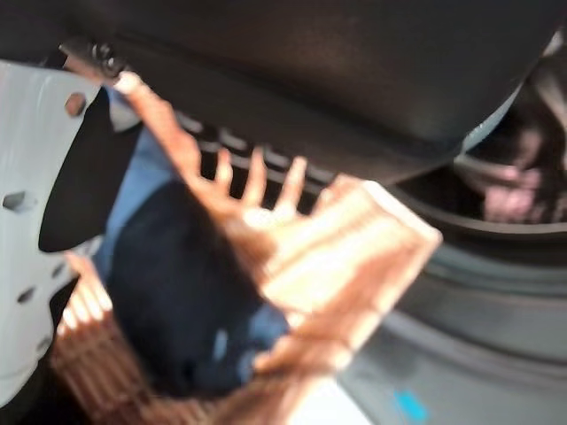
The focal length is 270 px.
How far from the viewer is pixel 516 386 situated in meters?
0.156

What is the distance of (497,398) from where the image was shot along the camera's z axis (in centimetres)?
15.5

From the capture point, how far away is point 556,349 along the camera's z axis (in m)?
0.157

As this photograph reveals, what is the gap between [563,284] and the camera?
175 millimetres

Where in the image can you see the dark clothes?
(178,283)

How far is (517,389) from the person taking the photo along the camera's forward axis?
0.506ft

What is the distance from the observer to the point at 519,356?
0.539 ft

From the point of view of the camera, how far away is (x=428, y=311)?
20.4cm

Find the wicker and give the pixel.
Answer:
(341, 257)
